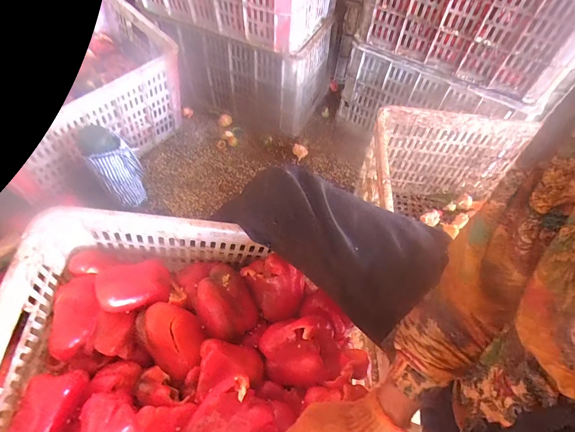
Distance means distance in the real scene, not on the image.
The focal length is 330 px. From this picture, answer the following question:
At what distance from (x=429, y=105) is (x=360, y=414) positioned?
850mm

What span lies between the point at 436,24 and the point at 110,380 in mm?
941

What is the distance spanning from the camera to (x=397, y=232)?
460mm

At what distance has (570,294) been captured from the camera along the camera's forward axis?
222 mm

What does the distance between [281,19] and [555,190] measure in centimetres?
71.9

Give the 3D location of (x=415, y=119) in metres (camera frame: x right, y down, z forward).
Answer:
(0.291, -0.219, 0.743)

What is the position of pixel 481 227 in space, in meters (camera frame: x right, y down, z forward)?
(0.159, 0.009, 0.268)

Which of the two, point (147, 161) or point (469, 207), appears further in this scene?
point (147, 161)

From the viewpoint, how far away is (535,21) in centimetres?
65.5

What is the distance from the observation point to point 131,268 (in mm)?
517

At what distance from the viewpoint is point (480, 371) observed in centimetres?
33.5

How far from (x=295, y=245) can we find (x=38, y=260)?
351mm

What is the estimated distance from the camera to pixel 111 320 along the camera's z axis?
488 millimetres

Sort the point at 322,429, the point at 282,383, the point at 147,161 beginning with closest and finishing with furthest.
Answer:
the point at 322,429 → the point at 282,383 → the point at 147,161

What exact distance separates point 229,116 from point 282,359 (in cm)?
83.9

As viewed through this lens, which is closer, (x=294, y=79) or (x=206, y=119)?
(x=294, y=79)

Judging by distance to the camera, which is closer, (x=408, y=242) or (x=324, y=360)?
(x=408, y=242)

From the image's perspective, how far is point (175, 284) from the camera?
55.2 centimetres

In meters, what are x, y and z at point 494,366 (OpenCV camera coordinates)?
(0.204, 0.148, 0.322)

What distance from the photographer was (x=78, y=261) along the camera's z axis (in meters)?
0.518

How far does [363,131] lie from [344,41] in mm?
350

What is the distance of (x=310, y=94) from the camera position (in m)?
0.999

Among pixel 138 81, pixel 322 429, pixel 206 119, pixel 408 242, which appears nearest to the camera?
pixel 322 429
